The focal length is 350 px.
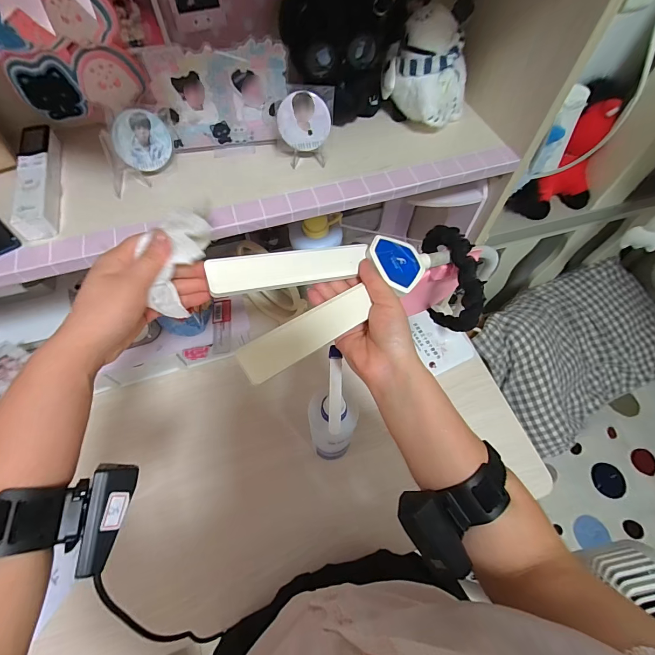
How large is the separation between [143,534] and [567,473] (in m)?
0.959

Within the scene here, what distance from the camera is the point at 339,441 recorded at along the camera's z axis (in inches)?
17.46

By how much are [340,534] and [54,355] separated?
473 mm

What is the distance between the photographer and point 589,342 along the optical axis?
3.151ft

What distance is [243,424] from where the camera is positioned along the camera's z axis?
0.596 meters

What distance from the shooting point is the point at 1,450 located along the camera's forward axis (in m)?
0.215

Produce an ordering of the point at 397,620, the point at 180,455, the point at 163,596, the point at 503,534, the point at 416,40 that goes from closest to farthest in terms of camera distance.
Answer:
the point at 397,620
the point at 503,534
the point at 416,40
the point at 163,596
the point at 180,455

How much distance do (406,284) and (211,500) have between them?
1.486 feet

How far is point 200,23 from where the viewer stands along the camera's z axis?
381 millimetres

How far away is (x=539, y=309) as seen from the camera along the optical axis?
91.5cm

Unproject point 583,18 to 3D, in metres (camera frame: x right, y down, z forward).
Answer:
(0.230, -0.279, 0.316)

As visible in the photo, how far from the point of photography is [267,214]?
372mm

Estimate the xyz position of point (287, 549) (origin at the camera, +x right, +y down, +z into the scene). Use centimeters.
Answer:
(-6.1, 34.1, 53.9)

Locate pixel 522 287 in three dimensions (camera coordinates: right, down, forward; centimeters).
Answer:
(57.4, -11.6, 103.2)

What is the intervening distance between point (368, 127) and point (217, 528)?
610 millimetres

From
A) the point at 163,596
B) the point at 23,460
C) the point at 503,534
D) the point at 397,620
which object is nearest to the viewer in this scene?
the point at 23,460

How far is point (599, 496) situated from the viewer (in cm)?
87.2

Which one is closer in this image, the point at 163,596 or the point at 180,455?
the point at 163,596

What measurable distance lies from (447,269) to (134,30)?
16.83 inches

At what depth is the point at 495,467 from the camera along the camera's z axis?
303mm

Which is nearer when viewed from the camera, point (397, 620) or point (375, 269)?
point (397, 620)

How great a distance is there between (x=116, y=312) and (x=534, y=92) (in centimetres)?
46.6

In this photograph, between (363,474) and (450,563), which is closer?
(450,563)
